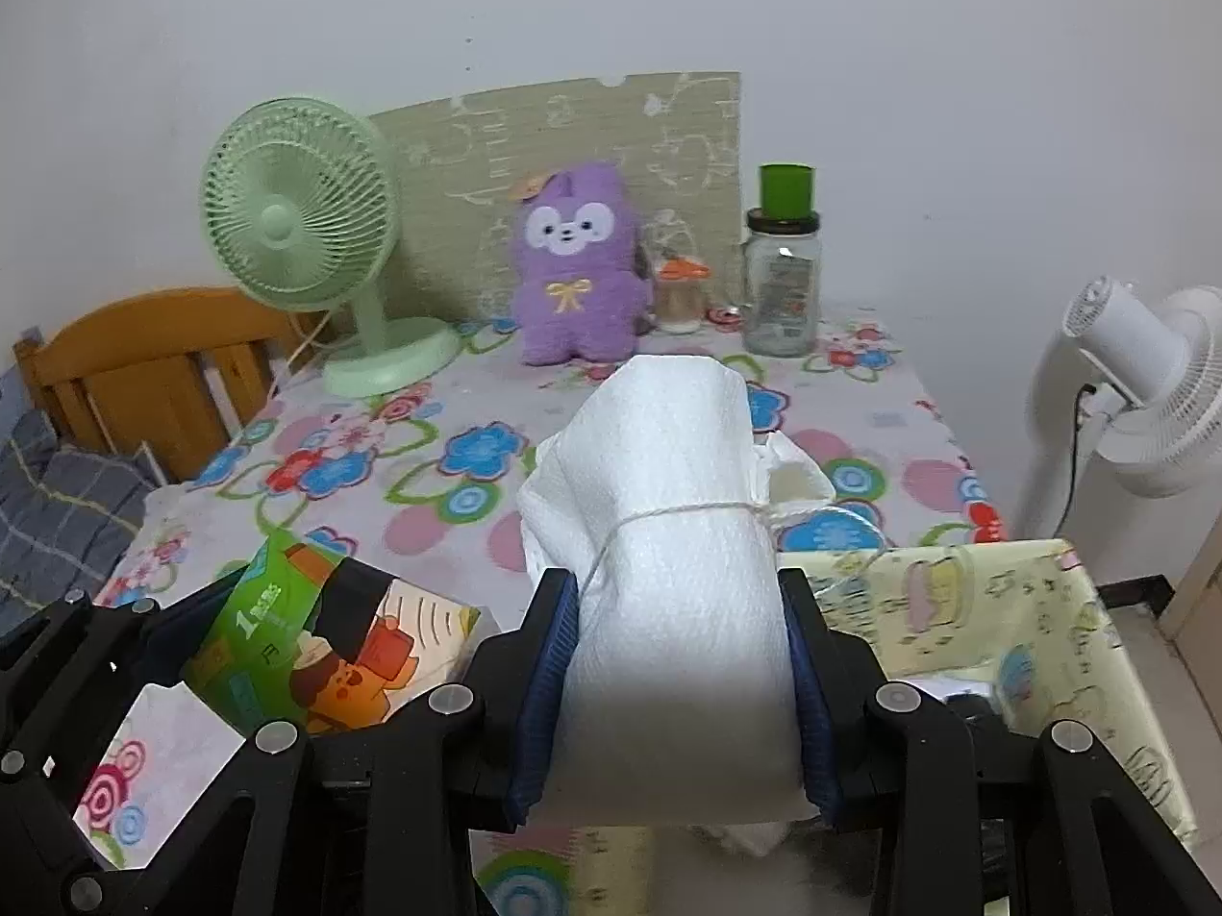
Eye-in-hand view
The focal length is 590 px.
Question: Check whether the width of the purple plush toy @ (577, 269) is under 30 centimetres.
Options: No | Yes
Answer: Yes

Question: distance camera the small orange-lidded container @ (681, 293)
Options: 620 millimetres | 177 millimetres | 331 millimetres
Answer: 620 millimetres

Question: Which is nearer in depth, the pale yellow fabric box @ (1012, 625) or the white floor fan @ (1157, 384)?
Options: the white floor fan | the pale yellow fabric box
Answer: the pale yellow fabric box

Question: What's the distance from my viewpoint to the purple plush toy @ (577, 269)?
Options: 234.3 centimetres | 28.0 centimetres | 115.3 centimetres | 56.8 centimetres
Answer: 56.8 centimetres

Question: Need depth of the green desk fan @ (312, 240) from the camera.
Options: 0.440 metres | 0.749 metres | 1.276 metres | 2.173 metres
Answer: 0.440 metres

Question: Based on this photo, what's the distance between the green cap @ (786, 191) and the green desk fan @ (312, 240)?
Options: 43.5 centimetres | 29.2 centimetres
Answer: 43.5 centimetres

